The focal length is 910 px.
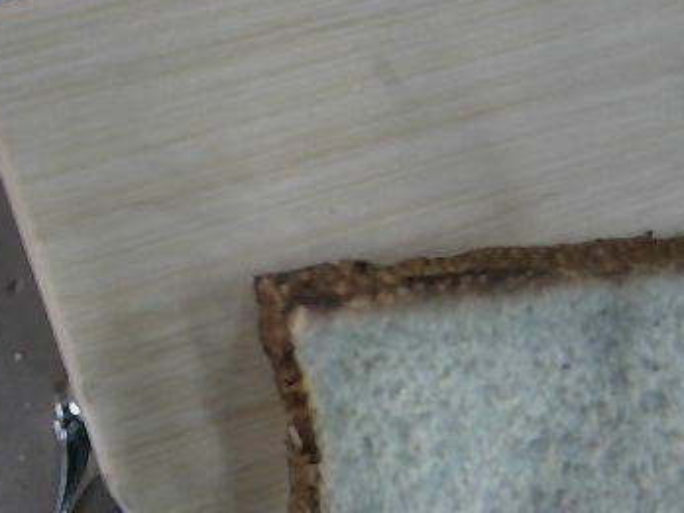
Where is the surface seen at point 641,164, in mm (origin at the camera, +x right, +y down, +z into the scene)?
(54, -17, 171)

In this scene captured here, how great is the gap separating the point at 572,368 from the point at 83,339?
0.083 meters

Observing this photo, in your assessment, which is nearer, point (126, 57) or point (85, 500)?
point (126, 57)

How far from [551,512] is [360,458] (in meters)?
0.039

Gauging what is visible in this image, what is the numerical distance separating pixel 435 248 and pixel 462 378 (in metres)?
0.024

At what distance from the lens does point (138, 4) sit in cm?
14.1

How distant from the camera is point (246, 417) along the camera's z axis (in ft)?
0.520

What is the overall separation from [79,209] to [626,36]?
0.099 metres

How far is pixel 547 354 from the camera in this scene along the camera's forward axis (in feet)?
0.514

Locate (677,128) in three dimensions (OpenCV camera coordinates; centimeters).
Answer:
(6.1, -2.3, 17.2)

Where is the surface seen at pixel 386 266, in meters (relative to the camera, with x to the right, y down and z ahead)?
(0.007, 0.002, 0.157)

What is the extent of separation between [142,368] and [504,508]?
6.8 centimetres

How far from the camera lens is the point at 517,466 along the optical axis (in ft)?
0.525

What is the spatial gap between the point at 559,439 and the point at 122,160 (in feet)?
0.290

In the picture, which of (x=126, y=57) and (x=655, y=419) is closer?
(x=126, y=57)

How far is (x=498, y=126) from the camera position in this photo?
161 mm

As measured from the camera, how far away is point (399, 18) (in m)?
0.153

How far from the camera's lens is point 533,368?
0.514 ft

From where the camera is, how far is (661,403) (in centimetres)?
16.7

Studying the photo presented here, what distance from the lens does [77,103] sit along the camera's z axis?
14.1 centimetres
